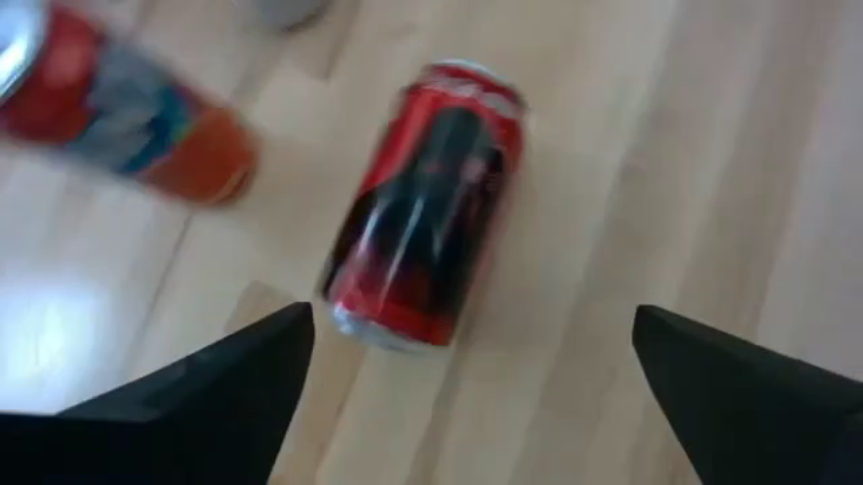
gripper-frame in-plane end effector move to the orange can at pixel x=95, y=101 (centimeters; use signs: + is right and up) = (-14.7, 5.1)
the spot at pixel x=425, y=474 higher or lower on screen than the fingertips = lower
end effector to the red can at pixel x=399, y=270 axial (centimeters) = 5.9
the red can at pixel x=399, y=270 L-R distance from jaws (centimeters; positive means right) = -2.4
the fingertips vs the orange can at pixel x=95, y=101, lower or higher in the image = lower
